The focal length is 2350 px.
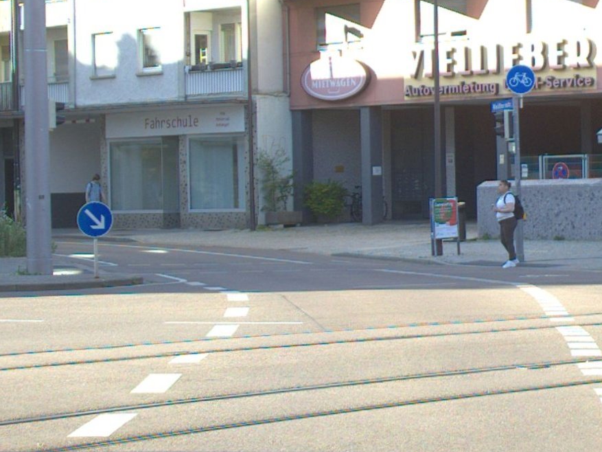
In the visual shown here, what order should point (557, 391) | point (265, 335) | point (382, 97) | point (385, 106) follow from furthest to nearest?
point (385, 106), point (382, 97), point (265, 335), point (557, 391)

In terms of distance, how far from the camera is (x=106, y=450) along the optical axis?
1340 centimetres

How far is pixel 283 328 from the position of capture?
78.8ft

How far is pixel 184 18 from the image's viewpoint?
2956 inches

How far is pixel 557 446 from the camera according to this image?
13.3 m

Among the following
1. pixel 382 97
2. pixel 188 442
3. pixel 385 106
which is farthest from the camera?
pixel 385 106

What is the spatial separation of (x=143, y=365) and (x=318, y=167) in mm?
52637

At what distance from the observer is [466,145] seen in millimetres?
71989

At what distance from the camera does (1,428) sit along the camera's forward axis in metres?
14.6

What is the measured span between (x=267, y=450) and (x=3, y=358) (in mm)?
7365

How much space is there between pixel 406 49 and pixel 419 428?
181 ft

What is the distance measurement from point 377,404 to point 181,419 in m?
1.59

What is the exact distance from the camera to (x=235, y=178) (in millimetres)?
74346

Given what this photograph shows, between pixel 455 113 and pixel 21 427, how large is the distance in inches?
2322

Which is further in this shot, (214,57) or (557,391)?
(214,57)

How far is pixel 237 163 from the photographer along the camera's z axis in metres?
74.3

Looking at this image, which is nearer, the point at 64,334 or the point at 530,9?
the point at 64,334

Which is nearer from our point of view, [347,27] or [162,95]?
[347,27]

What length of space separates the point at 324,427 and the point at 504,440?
137 cm

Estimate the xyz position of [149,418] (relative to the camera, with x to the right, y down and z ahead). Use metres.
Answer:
(-0.96, 1.21, 14.98)

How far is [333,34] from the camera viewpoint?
7151cm

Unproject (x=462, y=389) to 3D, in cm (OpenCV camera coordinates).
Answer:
(114, 115, 1663)

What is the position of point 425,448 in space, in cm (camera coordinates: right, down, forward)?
(70, 124, 1323)
